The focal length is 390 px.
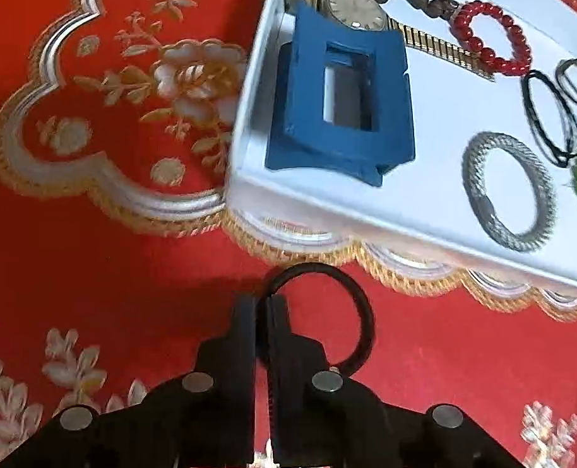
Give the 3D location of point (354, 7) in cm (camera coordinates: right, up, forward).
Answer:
(3.5, 11.0, 16.7)

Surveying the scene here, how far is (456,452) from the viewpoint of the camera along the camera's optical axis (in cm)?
6.1

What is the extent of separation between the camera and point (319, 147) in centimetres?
12.4

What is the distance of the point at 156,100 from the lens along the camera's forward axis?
145 millimetres

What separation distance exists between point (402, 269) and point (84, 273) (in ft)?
0.392

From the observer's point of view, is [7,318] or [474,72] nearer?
[7,318]

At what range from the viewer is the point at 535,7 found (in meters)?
0.209

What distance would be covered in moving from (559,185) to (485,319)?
9.6 centimetres

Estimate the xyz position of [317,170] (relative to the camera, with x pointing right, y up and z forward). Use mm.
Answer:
(11, 24, 147)

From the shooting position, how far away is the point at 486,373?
0.148 m

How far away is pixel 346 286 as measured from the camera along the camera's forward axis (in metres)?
0.143

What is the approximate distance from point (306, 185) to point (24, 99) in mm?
126

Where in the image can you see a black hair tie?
[366, 314]

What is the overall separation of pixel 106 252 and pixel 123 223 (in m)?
0.012

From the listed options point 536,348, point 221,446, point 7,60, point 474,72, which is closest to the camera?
point 221,446

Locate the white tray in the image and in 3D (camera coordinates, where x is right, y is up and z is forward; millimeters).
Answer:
(420,245), at (45, -4, 128)

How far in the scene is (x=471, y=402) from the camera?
0.470 ft

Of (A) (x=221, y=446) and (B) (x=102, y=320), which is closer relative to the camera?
(A) (x=221, y=446)

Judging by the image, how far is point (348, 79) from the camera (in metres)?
0.163
